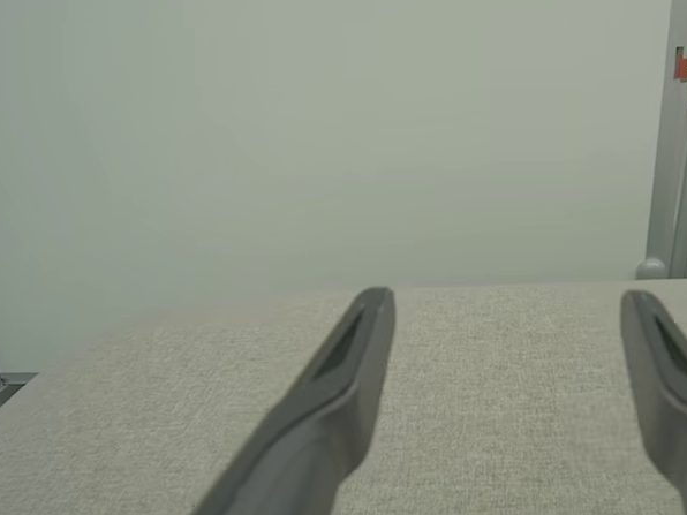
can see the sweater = No
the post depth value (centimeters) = 61.8
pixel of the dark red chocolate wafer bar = Not in view
